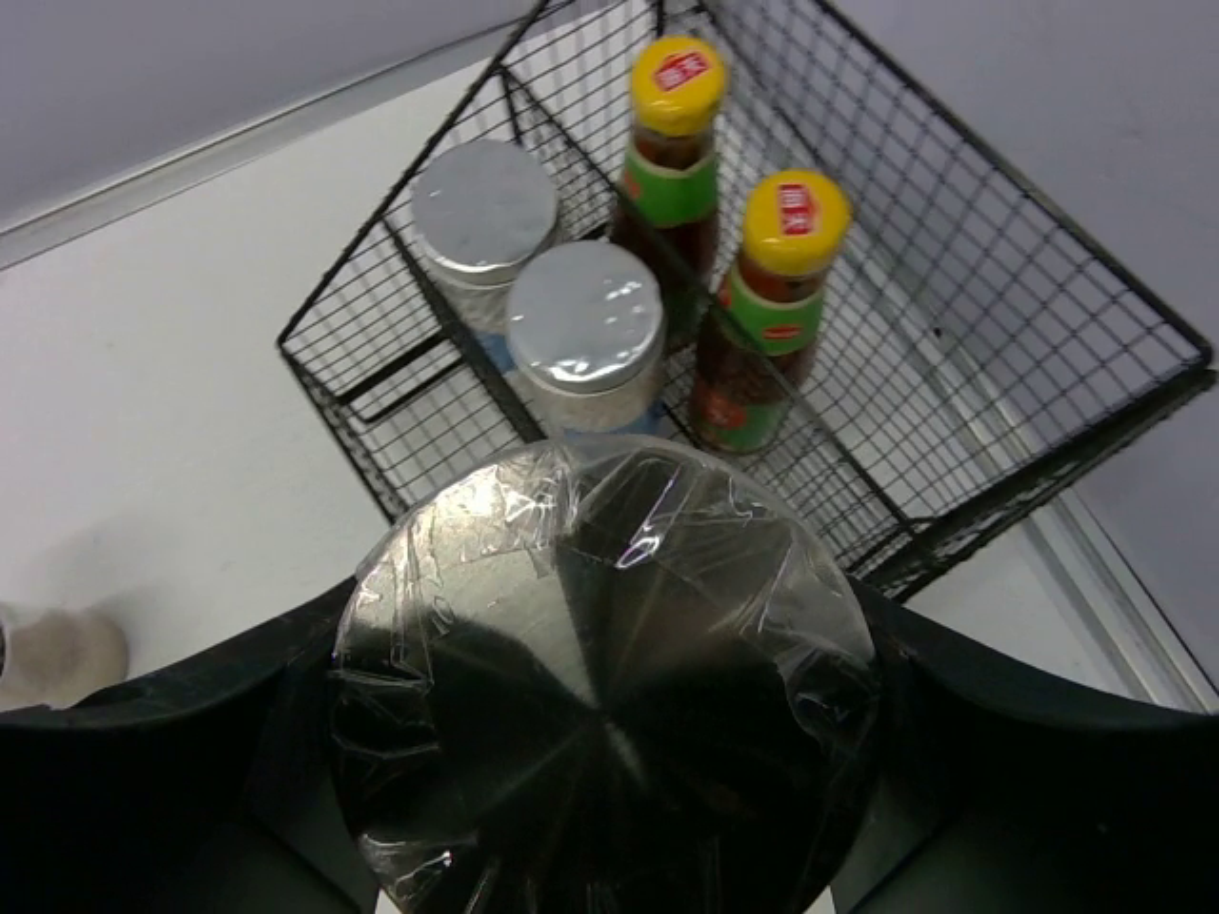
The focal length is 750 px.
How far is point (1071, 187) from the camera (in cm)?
35.9
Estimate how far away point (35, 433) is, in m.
0.469
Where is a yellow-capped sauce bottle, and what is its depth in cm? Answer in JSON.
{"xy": [679, 77], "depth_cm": 24.7}
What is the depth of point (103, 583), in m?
0.438
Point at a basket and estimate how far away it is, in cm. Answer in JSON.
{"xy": [993, 357], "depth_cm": 46.0}
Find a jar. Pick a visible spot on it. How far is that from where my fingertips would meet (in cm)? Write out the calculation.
Where the fingertips would meet: at (603, 559), depth ~ 14.9 cm
Jar: at (585, 313), depth ~ 26.8 cm
Ahead = object depth - fingertip depth = 26.8 - 14.9 = 11.9 cm
Right of the fingertips ~ -0.6 cm
Down from the fingertips ~ -7.1 cm
Straight-line distance = sqrt(ahead**2 + right**2 + down**2) = sqrt(11.9**2 + (-0.6)**2 + (-7.1)**2) = 13.9 cm
